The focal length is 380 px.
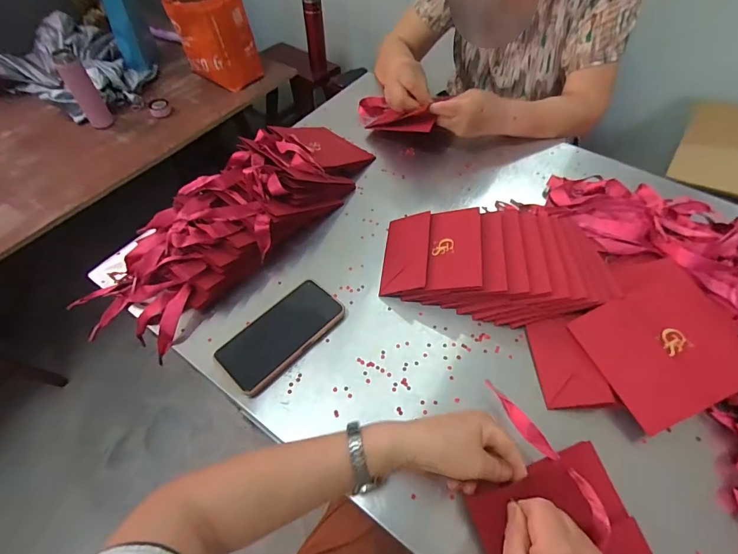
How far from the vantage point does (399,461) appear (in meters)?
0.34

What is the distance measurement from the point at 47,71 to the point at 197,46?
707 millimetres

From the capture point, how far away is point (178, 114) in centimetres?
127.2

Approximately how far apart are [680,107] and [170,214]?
126.5 centimetres

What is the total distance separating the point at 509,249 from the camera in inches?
20.20

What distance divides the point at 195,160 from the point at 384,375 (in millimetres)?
1142

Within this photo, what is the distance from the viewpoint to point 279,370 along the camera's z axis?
0.47 meters

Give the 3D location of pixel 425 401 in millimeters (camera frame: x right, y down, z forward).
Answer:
(67, 146, 451)

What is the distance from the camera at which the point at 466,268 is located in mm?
506

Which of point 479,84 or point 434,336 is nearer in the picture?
point 434,336

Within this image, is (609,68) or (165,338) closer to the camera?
(165,338)

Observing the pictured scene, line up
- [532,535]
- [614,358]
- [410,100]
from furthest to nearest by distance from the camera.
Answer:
[410,100] > [614,358] > [532,535]

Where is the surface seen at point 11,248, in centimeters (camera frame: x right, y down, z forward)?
(-85.2, -6.8, 91.3)

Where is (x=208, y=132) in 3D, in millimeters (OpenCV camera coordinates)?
(-530, -477, 1260)

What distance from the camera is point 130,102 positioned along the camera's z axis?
50.81 inches

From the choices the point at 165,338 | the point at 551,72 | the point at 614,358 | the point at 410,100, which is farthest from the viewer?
the point at 551,72

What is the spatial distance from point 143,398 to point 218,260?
996mm

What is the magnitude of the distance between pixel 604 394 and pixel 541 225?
22.8 cm

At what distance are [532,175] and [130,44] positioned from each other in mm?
1497

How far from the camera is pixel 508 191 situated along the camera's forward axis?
25.80 inches

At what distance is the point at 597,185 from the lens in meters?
0.59

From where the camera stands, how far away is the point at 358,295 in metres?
0.54
